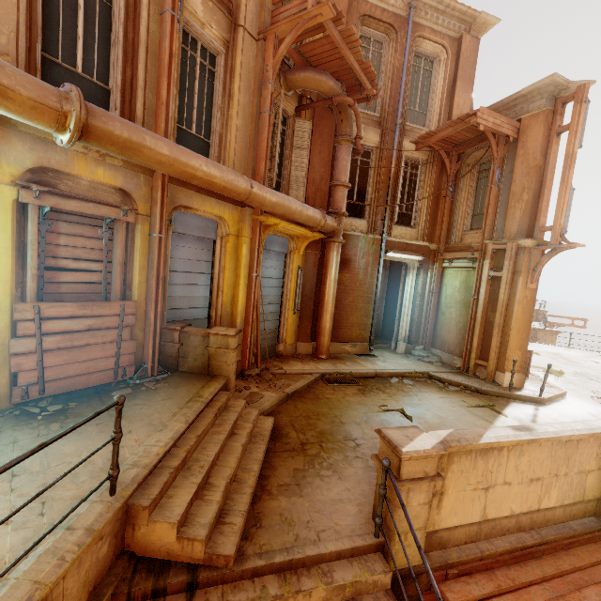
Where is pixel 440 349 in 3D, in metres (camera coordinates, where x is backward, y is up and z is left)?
(-11.80, -1.94, -5.52)

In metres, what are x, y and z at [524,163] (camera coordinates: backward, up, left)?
(-9.30, 4.23, -6.93)

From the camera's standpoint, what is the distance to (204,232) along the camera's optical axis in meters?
6.98

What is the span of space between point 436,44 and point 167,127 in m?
11.3

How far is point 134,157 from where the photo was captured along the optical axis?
443 centimetres

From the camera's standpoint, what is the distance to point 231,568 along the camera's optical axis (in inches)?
120

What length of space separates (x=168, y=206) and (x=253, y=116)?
3453mm

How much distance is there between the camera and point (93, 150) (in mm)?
4746

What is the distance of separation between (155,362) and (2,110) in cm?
426

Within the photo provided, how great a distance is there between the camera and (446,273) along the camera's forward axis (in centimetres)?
1177

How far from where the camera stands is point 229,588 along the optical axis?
2980 millimetres

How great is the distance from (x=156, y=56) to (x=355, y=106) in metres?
5.63

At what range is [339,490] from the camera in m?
4.31

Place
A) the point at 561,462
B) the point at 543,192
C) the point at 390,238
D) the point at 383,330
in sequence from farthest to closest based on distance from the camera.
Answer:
the point at 383,330, the point at 390,238, the point at 543,192, the point at 561,462

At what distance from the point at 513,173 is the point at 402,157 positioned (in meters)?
3.70

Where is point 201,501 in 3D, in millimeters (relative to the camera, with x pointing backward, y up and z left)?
(-3502, -2347, 1155)

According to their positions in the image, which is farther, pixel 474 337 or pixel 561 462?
pixel 474 337

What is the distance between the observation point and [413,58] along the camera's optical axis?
11398 mm

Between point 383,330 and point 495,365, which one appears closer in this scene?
point 495,365

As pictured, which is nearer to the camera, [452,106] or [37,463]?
[37,463]

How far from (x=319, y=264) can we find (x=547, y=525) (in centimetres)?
829

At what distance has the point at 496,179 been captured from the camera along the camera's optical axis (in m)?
9.84

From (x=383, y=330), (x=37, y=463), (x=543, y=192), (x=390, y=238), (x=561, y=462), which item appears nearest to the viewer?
(x=37, y=463)
